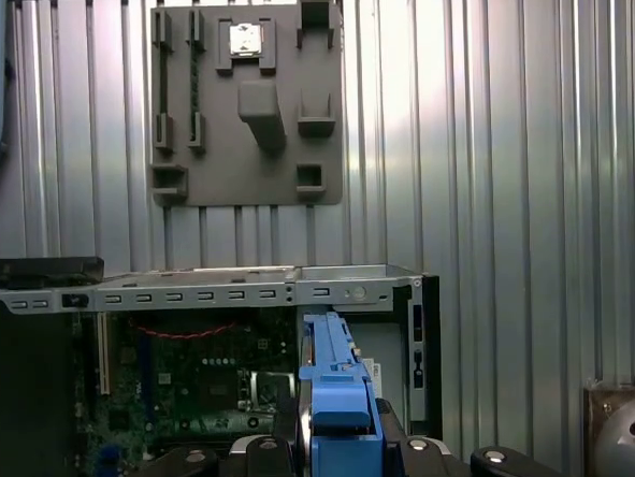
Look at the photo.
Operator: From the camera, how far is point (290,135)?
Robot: 46.7 centimetres
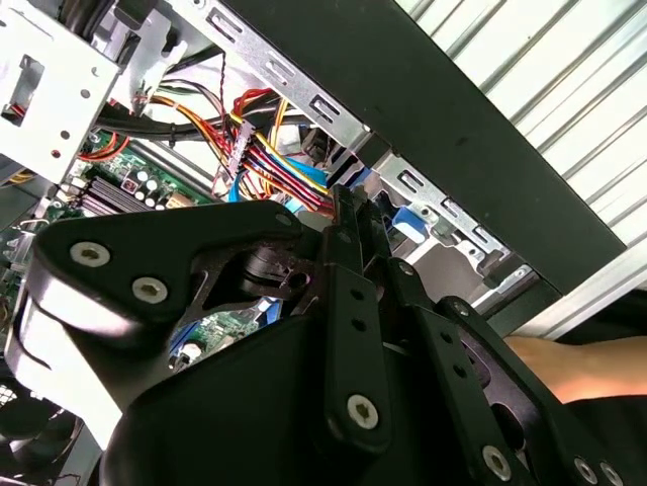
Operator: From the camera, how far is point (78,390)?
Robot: 6.9 centimetres
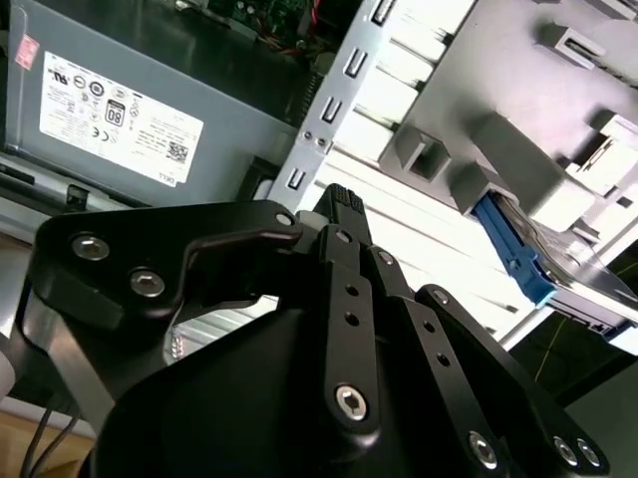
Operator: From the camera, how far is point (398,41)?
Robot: 31.3 centimetres
